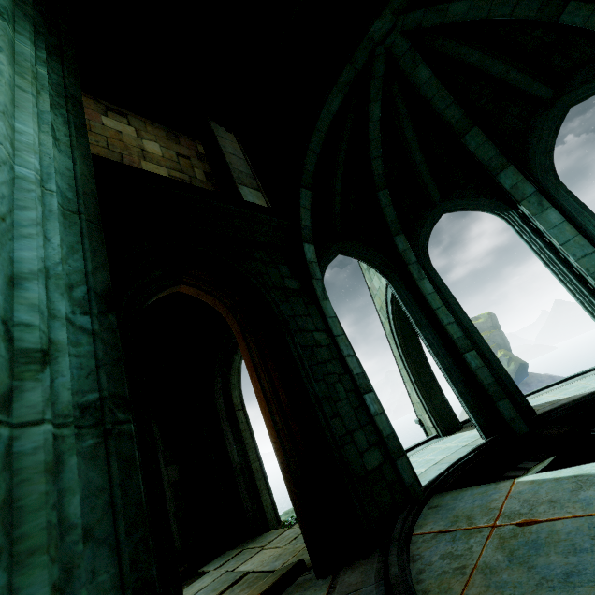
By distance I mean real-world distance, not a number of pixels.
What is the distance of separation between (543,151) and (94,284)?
9.84 metres

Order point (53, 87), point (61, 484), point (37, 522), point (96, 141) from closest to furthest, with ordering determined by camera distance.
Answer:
point (37, 522) → point (61, 484) → point (53, 87) → point (96, 141)

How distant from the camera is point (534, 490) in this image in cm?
387

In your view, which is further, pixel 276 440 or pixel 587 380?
pixel 587 380

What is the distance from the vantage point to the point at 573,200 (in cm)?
700

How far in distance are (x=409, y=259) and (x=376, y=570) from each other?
663 centimetres

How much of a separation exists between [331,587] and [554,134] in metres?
9.94

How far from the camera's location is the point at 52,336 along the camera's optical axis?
605 mm

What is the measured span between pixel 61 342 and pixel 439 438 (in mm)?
11251

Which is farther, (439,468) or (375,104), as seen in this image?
(375,104)

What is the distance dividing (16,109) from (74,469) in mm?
920

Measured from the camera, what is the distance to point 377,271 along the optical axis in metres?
8.88

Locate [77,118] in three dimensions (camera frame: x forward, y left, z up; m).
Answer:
(1.12, 0.83, 0.67)

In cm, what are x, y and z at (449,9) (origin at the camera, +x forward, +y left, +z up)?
(582, -296, 559)

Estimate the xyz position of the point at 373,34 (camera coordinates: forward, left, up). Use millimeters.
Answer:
(5785, -1477, 5086)

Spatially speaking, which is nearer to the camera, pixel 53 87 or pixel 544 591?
pixel 53 87

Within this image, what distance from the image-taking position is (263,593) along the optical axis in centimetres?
384

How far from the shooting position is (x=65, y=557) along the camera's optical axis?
455mm

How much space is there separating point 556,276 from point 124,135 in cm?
1008

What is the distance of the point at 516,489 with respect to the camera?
13.5ft

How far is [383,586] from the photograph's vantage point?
10.4ft

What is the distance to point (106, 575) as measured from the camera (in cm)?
51

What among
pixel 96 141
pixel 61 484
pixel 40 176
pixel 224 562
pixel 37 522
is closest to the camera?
pixel 37 522
